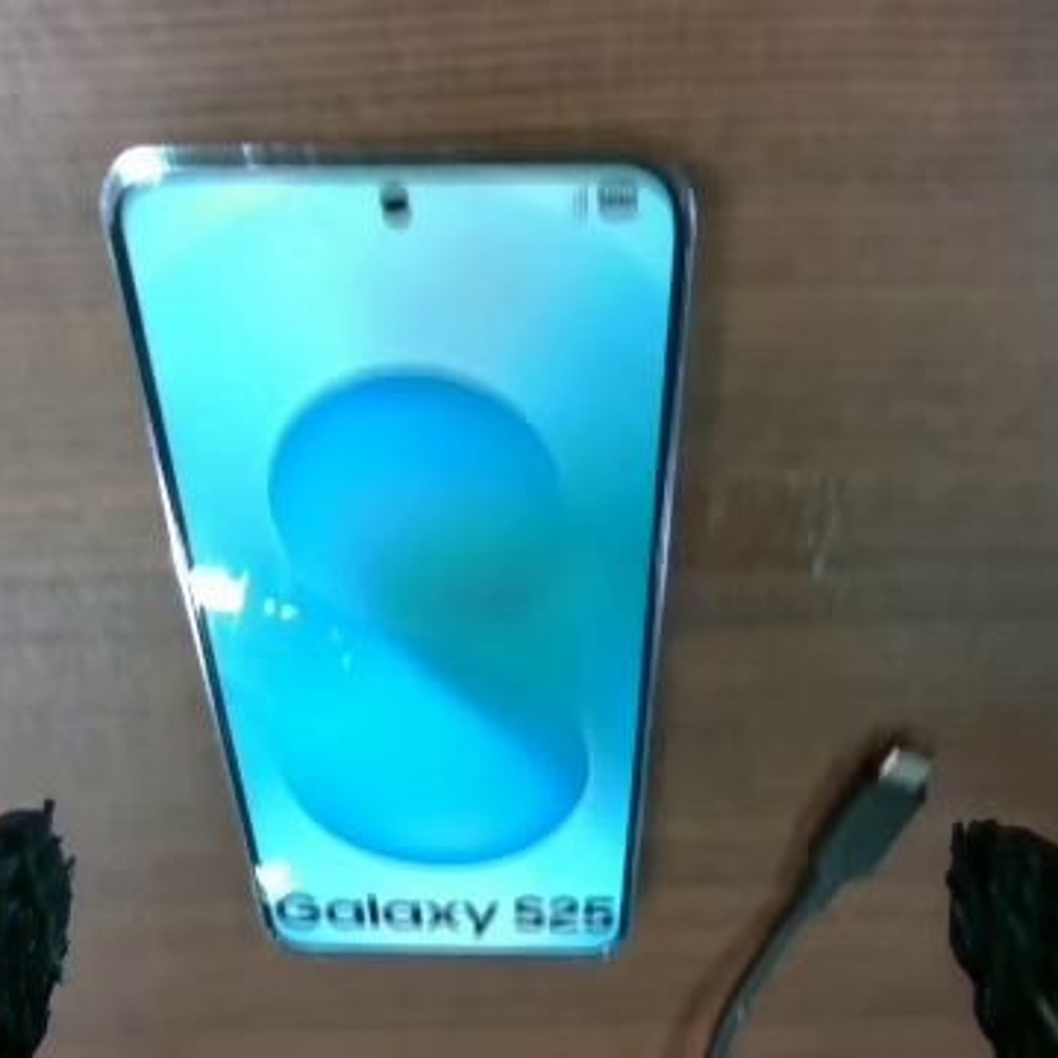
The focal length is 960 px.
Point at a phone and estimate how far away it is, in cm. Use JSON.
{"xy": [404, 310], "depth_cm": 11.9}
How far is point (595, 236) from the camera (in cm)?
11.4
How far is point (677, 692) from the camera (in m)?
0.163
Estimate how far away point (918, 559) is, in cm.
15.0
